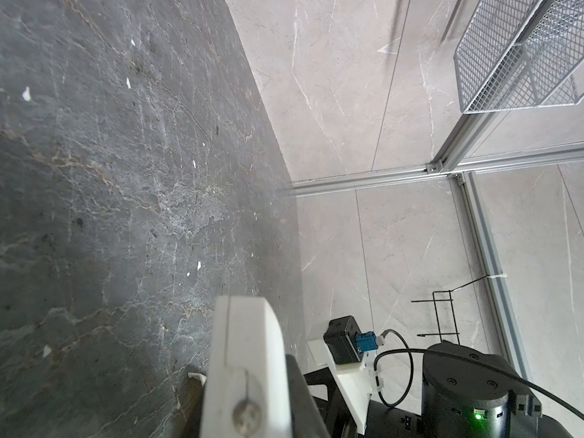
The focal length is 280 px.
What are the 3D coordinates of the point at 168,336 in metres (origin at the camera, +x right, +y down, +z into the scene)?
(-0.070, 0.061, 0.151)

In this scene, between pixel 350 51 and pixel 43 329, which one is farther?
pixel 350 51

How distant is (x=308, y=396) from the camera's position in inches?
2.87

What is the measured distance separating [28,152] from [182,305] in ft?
0.37

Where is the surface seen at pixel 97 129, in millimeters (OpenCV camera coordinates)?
(-85, -36, 112)

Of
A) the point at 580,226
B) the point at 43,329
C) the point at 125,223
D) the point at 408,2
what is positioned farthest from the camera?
the point at 580,226

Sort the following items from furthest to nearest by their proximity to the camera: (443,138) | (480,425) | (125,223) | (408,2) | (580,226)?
(580,226) → (443,138) → (408,2) → (480,425) → (125,223)

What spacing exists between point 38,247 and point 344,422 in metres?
0.30

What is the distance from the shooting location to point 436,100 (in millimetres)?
596

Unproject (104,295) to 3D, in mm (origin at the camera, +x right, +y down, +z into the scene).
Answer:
(-79, 30, 109)

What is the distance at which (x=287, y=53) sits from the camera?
0.44 m

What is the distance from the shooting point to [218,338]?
0.06m

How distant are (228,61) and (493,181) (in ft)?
2.72

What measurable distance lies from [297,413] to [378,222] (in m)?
0.85

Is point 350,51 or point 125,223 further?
point 350,51

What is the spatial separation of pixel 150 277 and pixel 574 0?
55.5cm

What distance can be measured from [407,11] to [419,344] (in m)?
0.70

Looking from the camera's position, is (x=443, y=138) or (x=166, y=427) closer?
(x=166, y=427)

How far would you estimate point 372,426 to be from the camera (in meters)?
0.29

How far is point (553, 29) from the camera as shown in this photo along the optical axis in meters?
0.42

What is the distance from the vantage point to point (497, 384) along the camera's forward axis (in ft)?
0.79

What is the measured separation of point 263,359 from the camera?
62mm

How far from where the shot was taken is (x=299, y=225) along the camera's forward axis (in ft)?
2.95
